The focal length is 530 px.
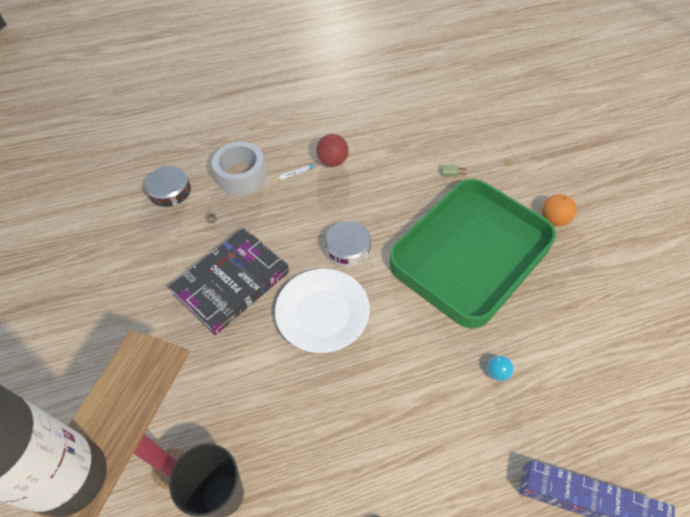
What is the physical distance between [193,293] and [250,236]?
147 mm

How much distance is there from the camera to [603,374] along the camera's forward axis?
2.773 ft

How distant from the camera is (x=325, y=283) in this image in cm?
93.6

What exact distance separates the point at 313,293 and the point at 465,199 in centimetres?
36.2

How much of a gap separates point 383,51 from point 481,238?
1.950 feet

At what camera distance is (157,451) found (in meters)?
0.69

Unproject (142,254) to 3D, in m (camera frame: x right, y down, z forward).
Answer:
(-0.378, -0.007, 0.988)

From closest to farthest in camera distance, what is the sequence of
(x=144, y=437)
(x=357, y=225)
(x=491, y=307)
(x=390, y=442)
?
(x=144, y=437)
(x=390, y=442)
(x=491, y=307)
(x=357, y=225)

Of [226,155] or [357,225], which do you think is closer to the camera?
[357,225]

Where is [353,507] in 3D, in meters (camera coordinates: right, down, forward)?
(0.012, 0.350, 0.746)

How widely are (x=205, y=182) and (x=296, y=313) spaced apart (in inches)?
14.42

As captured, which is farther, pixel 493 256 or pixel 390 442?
pixel 493 256

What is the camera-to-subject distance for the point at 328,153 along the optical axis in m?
1.05

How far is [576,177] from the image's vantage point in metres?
1.07

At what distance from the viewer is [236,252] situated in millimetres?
953

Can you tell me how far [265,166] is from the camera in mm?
1105

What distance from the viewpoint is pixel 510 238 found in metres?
0.99
